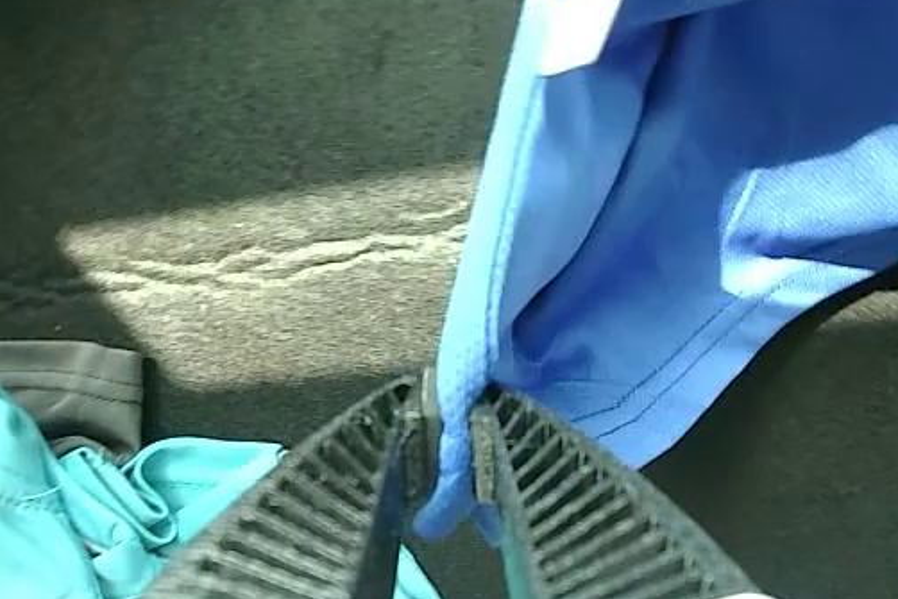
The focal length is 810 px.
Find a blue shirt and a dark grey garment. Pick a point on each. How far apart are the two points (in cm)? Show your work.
Blue shirt: pixel (775, 167), depth ~ 21.5 cm
Dark grey garment: pixel (59, 372), depth ~ 28.9 cm
Difference in the image plane ~ 23.8 cm
Depth difference = 28.9 - 21.5 = 7.4 cm
Straight-line distance = sqrt(difference in the image plane**2 + depth difference**2) = sqrt(23.8**2 + 7.4**2) = 24.9 cm
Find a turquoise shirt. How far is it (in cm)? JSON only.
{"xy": [42, 517], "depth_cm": 26.6}
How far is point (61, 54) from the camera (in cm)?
29.3
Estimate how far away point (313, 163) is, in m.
0.29
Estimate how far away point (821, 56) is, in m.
0.21
